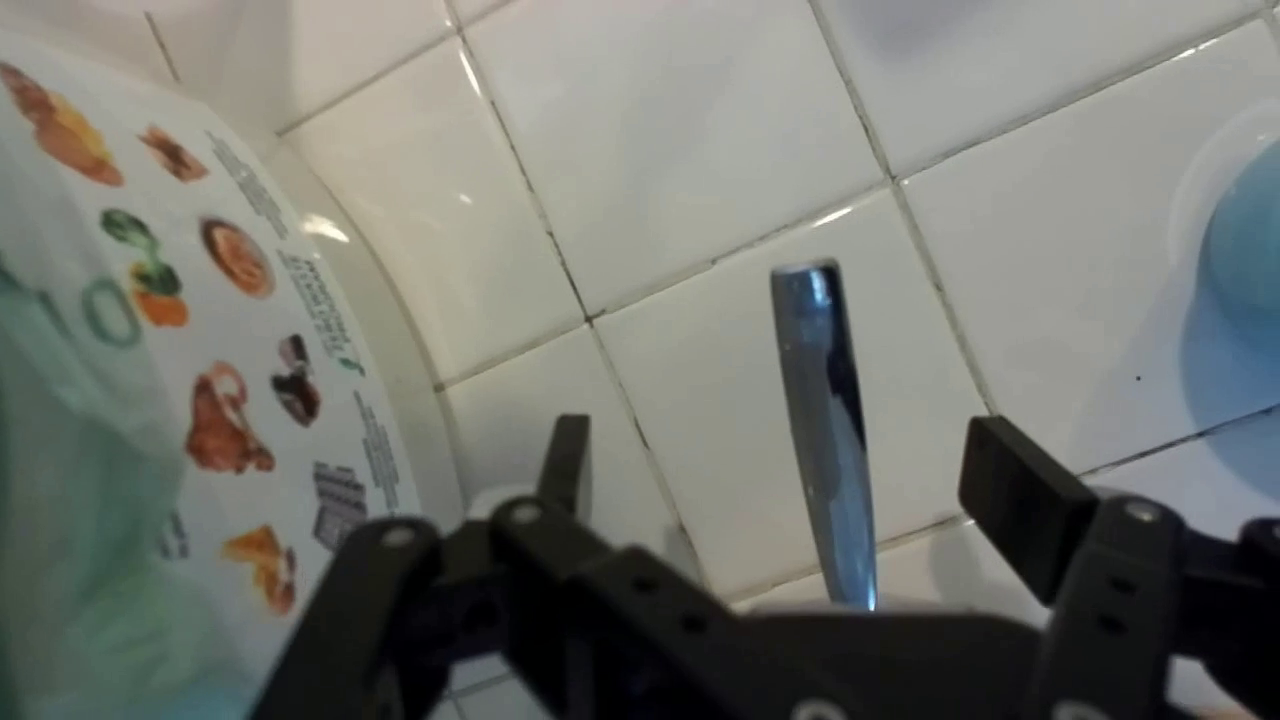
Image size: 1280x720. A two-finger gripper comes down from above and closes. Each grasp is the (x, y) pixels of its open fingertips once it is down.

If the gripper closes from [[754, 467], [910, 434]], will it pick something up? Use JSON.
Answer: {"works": true}

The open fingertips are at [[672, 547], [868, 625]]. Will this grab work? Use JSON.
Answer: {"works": false, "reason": "slips"}

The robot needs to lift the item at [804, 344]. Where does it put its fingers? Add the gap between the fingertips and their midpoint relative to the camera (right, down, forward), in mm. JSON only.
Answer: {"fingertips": [[751, 439], [906, 416]], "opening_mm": 39, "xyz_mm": [47, 17, 188]}

